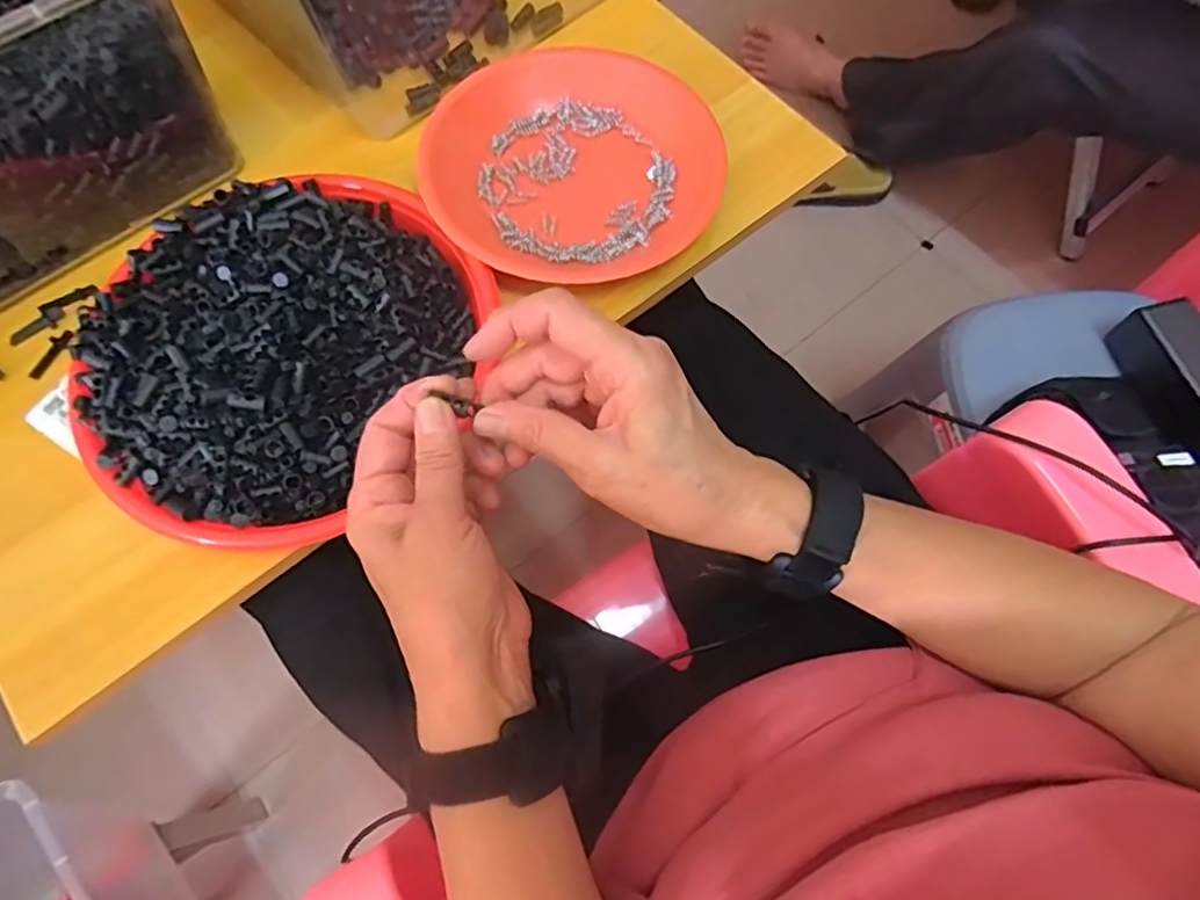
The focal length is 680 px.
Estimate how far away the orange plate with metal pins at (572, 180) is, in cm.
44.9
